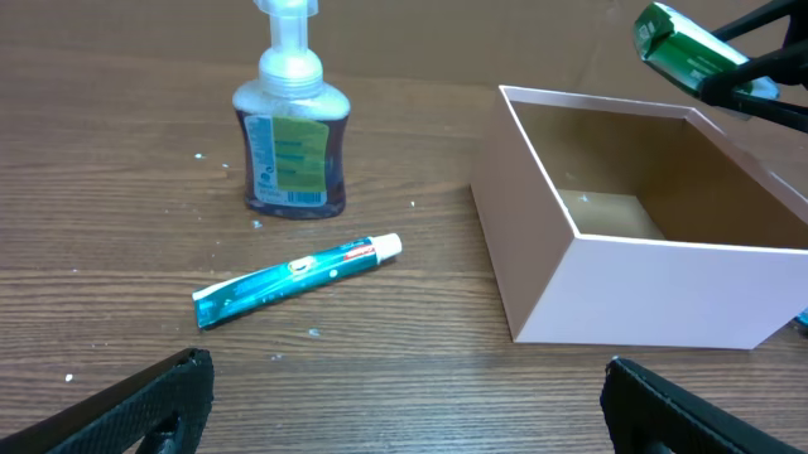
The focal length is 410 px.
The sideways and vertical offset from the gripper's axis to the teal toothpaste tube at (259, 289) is 3.8 inches left and 3.3 inches down.
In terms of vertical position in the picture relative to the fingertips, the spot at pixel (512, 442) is further down.
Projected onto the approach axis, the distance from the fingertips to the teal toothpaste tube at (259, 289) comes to 6.0 inches.
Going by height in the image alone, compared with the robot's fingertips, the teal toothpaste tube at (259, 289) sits higher.
